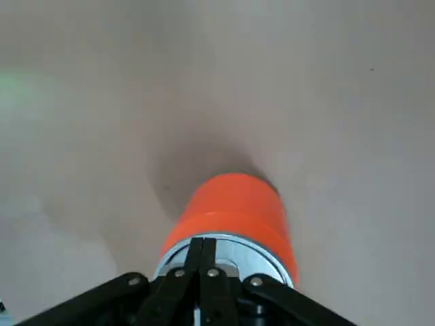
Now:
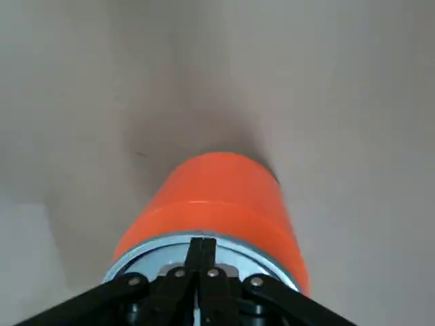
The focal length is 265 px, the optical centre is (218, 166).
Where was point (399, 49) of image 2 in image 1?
[339, 72]
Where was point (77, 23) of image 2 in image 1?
[104, 102]
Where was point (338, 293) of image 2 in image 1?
[343, 271]
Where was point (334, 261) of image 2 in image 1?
[332, 244]
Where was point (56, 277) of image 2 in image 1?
hidden
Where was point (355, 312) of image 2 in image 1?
[362, 285]
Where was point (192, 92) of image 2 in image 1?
[192, 133]
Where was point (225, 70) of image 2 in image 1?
[213, 113]
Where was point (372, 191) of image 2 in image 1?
[348, 182]
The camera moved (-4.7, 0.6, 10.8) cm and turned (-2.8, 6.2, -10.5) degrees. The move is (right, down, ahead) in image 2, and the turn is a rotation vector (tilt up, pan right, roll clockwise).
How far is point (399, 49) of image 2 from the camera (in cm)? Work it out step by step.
In image 1: (339, 72)
Lens distortion: small
With the camera's turn undone = (339, 72) rotated by (2.8, -6.2, 10.5) degrees = (323, 82)
Disparity in x = 323 - 399 = -76 px
Pixels from centre = 323 - 218 = 105 px
Depth = (focal length * move right - pixels from centre * move ahead) / disparity = (265 * (-4.7) - 105 * 10.8) / (-76) = (-1245.5 - 1134) / (-76) = -2379.5 / (-76) = 31.3 cm
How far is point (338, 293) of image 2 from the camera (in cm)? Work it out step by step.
In image 1: (343, 271)
Lens distortion: small
With the camera's turn undone = (343, 271) rotated by (2.8, -6.2, 10.5) degrees = (289, 270)
Disparity in x = 289 - 338 = -49 px
Pixels from centre = 289 - 218 = 71 px
Depth = (focal length * move right - pixels from centre * move ahead) / disparity = (265 * (-4.7) - 71 * 10.8) / (-49) = (-1245.5 - 766.8) / (-49) = -2012.3 / (-49) = 41.1 cm
